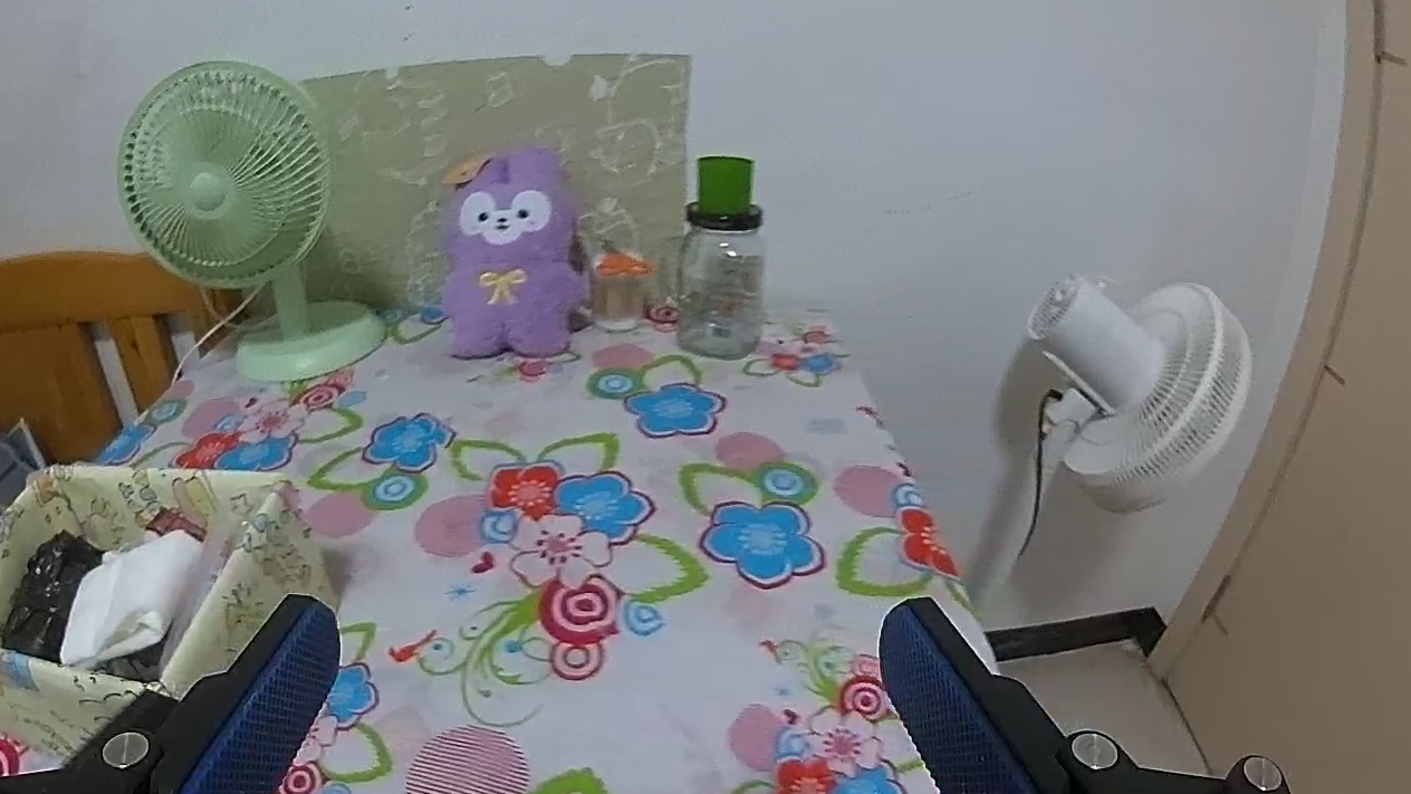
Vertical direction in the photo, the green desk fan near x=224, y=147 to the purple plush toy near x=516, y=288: down.
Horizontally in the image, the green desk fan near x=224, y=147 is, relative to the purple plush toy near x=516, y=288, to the left.
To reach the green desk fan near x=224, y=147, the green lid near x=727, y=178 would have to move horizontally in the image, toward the left.
